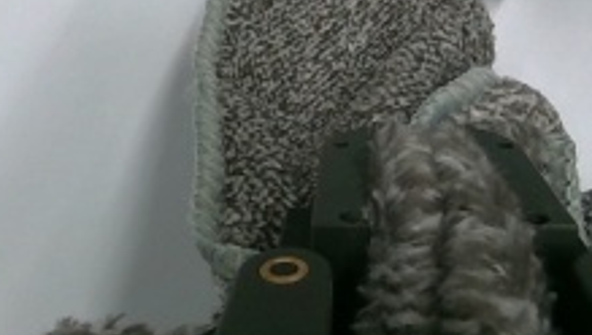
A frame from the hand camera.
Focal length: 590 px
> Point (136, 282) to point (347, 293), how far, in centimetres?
9.7cm
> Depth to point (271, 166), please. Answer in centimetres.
12.1cm
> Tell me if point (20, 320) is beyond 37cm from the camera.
No
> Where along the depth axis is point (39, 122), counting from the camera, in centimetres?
17.4cm
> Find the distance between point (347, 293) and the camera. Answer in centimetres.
7.9cm
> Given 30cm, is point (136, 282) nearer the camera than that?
Yes
